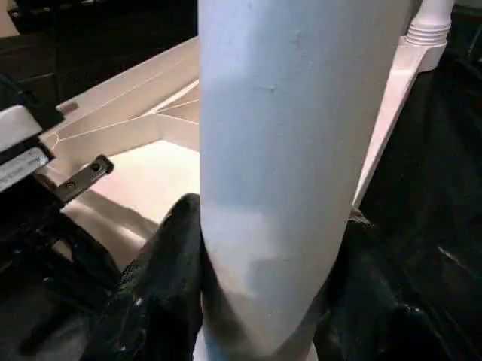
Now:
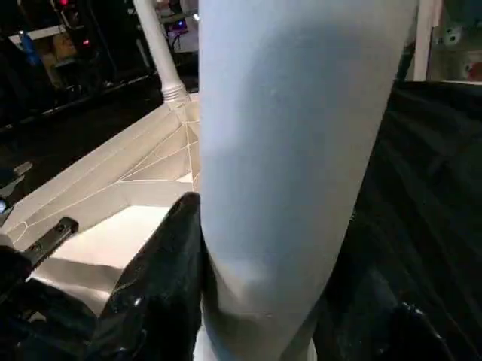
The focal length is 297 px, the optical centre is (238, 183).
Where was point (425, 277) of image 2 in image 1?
[455, 318]
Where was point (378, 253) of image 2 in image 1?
on the gripper
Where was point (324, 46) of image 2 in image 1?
out of view
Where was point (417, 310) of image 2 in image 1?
on the gripper
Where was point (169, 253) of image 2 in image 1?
on the gripper
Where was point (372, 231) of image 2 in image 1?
on the gripper
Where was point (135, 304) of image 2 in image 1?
on the gripper
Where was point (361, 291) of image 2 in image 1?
on the gripper
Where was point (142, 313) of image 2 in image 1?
on the gripper
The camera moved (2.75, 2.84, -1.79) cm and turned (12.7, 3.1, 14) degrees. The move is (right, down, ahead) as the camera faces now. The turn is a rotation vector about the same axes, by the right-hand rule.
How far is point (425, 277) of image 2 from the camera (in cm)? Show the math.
In image 1: (455, 318)
Lens distortion: too large to triangulate
Depth by eye ≈ 18.8 cm
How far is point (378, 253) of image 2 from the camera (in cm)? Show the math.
In image 1: it moves with the camera, so can't triangulate
Depth by eye ≈ 6.2 cm
